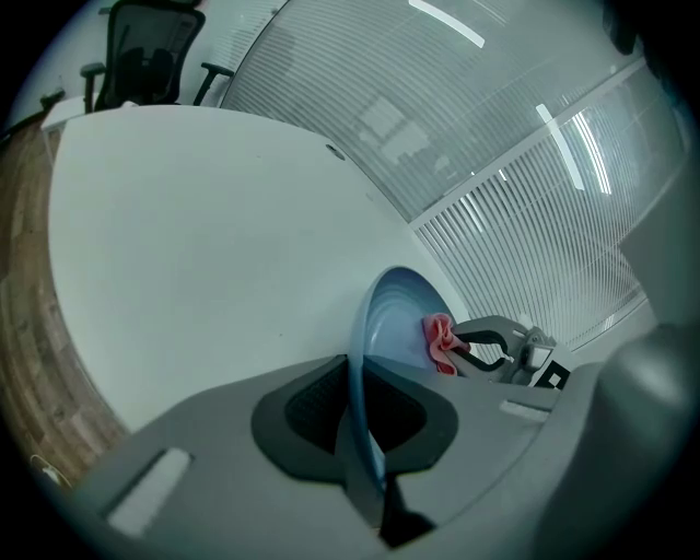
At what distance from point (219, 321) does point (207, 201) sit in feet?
0.29

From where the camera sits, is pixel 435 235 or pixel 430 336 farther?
pixel 435 235

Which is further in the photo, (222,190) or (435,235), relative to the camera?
(435,235)

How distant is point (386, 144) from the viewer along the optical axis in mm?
418

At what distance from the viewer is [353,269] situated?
6.95 inches

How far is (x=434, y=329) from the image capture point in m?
0.19

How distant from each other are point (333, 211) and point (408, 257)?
19.1 cm

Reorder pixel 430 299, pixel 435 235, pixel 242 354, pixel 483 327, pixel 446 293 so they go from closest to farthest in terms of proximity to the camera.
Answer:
pixel 242 354
pixel 483 327
pixel 430 299
pixel 446 293
pixel 435 235

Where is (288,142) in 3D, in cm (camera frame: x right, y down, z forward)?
(-10.7, -23.2, 22.6)

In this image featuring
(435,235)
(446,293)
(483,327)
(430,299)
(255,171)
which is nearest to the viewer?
(255,171)

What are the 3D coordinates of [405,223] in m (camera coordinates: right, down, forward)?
(0.165, -0.166, 0.476)

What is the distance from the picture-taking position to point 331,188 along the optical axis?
9.48 inches

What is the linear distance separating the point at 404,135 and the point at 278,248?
1.728ft

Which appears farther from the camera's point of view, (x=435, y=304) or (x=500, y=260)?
(x=500, y=260)

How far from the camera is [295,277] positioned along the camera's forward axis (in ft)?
0.40

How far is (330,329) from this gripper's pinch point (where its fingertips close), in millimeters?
29

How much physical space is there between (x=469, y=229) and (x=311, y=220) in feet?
1.72

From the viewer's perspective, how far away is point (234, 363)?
6.8cm

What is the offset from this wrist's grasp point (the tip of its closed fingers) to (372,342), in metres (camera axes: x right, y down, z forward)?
(0.011, 0.003, 0.028)

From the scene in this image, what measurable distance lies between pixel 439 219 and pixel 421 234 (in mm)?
76

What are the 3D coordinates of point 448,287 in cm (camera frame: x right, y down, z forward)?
(32.5, 3.0, 50.2)

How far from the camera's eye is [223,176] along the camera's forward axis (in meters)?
0.11

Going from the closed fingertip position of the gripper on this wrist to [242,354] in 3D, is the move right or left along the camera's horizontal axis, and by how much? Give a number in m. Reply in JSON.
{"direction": "left", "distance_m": 0.064}

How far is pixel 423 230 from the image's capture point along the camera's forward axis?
512 mm

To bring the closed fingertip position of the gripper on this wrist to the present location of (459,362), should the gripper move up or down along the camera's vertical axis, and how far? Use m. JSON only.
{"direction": "down", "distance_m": 0.050}

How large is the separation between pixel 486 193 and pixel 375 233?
429mm

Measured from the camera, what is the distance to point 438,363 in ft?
0.60
